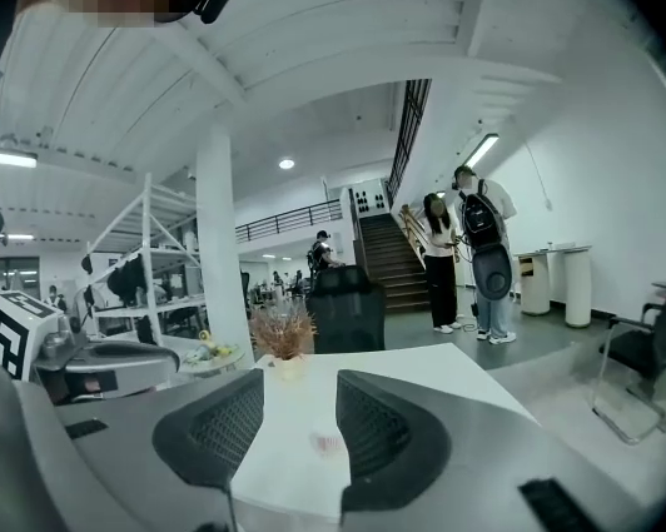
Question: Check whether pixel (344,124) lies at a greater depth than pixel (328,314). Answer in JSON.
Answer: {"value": true}

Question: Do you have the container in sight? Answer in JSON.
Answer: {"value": true}

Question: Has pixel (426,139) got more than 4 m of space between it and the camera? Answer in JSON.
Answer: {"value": false}

